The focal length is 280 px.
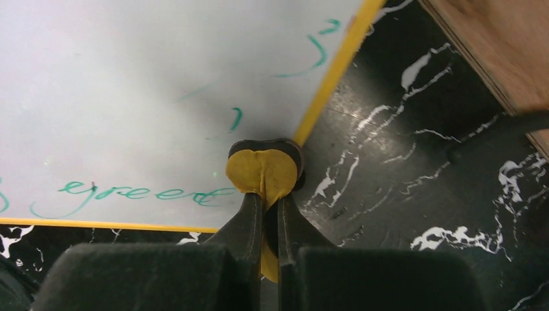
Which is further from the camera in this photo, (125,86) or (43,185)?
(43,185)

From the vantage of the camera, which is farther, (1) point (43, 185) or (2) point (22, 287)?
(2) point (22, 287)

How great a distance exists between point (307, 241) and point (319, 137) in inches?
5.21

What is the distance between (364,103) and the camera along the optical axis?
19.8cm

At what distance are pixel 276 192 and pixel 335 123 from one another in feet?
0.32

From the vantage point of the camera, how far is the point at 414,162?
0.667 ft

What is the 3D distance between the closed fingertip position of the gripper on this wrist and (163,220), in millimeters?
77

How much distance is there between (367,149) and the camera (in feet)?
0.67

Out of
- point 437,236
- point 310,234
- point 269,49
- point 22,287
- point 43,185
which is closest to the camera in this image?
point 310,234

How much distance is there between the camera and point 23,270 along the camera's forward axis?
24.9 centimetres

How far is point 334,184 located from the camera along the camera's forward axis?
211mm

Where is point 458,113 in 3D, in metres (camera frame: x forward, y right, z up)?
(0.194, 0.128, 0.031)

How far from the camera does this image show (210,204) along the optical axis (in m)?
0.17

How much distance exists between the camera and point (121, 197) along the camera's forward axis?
0.17 m

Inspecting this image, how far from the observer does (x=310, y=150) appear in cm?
20.8

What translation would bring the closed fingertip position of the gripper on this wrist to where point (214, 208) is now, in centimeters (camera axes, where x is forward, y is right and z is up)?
(2.5, -3.0, -1.3)

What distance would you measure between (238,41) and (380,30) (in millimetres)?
121

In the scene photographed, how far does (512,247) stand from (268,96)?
22.2 cm

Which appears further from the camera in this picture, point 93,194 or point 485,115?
point 485,115

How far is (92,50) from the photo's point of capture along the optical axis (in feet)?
0.38

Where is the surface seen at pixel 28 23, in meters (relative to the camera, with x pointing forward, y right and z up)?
(0.109, -0.097, 0.053)

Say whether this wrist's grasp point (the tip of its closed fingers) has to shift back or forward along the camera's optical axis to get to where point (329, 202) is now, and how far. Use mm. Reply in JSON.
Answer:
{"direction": "forward", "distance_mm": 65}

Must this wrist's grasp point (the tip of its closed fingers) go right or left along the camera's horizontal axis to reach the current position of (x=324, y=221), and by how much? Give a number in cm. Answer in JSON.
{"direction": "right", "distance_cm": 4.6}

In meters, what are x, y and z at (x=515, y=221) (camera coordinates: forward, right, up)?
(0.206, 0.179, -0.047)

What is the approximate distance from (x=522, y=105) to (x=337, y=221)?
144 millimetres

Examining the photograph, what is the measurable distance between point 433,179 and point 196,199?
6.60 inches

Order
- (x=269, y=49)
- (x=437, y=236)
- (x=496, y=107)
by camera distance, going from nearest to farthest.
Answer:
1. (x=269, y=49)
2. (x=496, y=107)
3. (x=437, y=236)
